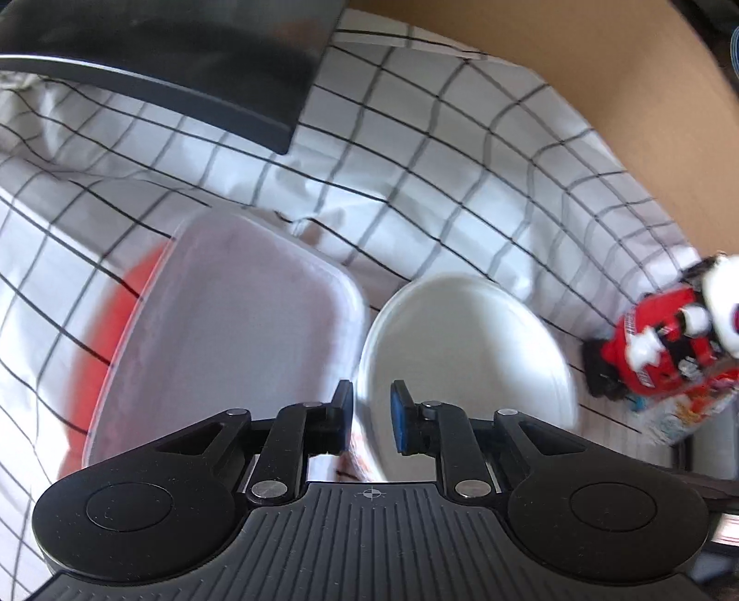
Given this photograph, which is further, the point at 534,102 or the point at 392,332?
the point at 534,102

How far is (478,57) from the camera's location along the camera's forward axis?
178mm

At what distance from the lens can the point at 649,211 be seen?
23.3 cm

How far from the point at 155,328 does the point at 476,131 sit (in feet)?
0.822

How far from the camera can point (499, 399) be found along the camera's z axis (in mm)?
170

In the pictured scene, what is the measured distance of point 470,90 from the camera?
0.210 meters

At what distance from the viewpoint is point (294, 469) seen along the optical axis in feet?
0.214

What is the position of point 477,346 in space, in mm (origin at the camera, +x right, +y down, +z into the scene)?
(54, 21, 168)

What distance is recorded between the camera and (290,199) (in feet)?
0.784

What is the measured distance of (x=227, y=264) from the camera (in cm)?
20.5

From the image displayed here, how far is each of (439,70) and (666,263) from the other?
0.317 m

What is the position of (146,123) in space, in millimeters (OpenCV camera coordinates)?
(-192, -156, 221)

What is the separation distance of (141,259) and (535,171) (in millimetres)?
288

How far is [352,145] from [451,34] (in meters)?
0.112

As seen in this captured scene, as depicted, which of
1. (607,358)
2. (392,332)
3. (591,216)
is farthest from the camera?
(607,358)

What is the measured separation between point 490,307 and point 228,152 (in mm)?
215

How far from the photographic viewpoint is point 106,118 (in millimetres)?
207

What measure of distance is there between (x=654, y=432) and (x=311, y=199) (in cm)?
45.9

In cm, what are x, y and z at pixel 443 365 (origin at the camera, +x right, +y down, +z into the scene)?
(3.4, 2.9, 15.9)

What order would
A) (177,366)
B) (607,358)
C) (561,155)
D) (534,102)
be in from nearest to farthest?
(177,366), (534,102), (561,155), (607,358)

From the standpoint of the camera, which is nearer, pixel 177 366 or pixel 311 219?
pixel 177 366

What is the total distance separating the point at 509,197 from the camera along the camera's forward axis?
0.234 metres
